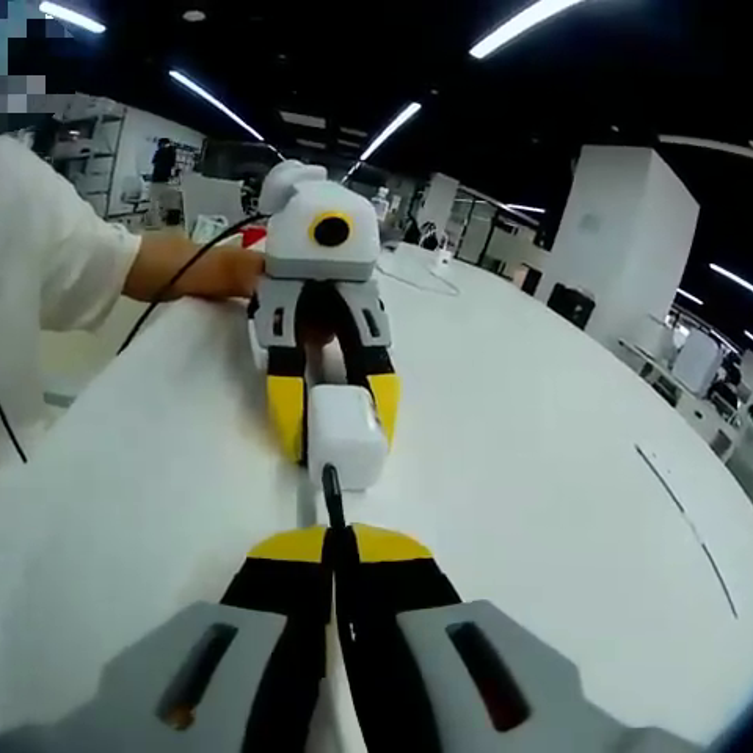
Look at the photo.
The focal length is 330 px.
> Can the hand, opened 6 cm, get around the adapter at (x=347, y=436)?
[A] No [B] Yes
B
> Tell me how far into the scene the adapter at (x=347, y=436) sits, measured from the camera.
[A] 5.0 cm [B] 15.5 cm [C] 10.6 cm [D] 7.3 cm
B
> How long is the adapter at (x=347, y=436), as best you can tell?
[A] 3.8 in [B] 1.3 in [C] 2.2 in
C
